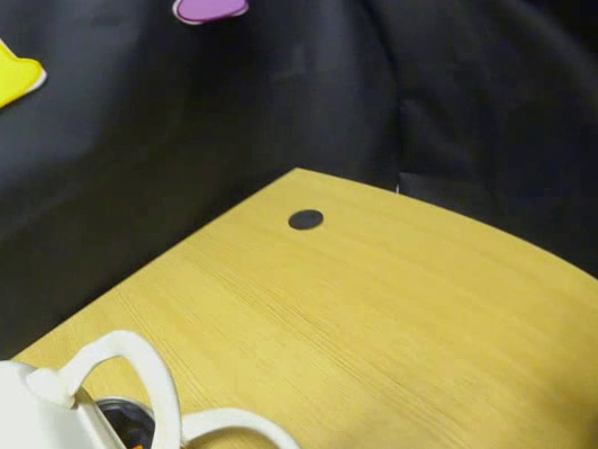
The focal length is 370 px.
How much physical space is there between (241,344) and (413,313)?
183 mm

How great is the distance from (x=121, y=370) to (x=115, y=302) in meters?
0.136

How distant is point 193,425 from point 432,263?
1.087 feet

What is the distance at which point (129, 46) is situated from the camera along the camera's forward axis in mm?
398

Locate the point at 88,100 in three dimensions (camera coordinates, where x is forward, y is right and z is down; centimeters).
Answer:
(37.6, -24.3, -19.6)

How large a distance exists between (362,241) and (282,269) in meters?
0.116

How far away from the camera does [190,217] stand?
0.530 meters

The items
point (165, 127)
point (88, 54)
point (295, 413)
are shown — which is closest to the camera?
point (295, 413)

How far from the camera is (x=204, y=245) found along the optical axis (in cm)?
50.2

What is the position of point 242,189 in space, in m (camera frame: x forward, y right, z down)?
(0.594, -0.092, -0.066)

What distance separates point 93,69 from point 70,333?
0.405m

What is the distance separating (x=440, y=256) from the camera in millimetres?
424

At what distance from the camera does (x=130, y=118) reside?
42.7cm

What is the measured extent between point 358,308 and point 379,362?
7.6cm

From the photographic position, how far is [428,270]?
1.324 feet

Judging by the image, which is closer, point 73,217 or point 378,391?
point 378,391

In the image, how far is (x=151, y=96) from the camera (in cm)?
44.3

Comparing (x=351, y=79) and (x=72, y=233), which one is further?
(x=351, y=79)

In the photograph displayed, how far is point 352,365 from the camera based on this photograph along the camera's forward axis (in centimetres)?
30.1

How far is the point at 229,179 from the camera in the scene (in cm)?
57.2

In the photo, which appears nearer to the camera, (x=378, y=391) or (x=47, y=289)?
(x=378, y=391)

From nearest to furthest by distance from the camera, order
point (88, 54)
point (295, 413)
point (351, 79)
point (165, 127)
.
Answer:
point (295, 413), point (88, 54), point (165, 127), point (351, 79)

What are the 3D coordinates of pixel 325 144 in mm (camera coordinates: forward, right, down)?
(673, 59, -172)
